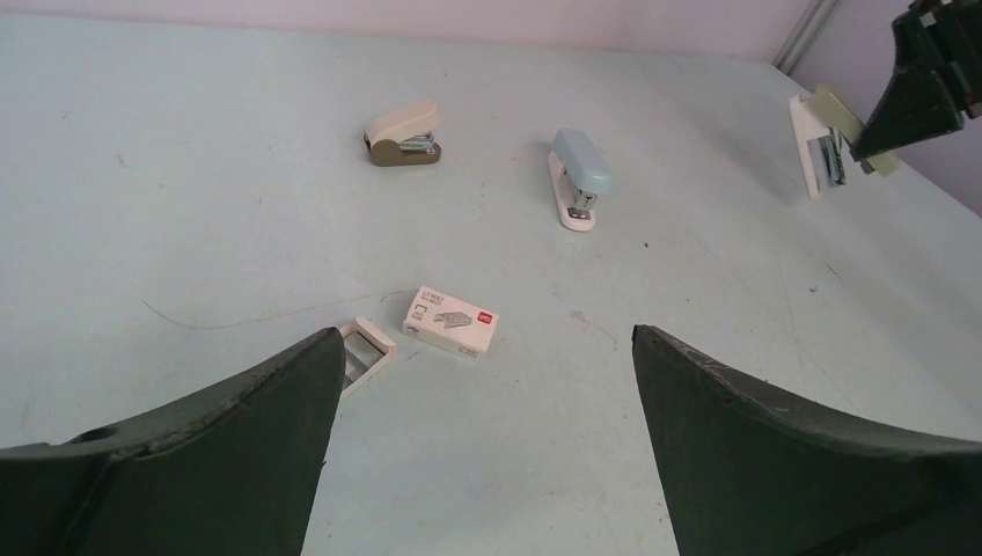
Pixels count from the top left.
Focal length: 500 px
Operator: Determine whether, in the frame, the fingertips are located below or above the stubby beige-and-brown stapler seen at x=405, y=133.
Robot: below
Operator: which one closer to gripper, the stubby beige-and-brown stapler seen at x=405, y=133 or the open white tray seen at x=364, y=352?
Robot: open white tray
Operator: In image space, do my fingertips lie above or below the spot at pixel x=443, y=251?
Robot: below
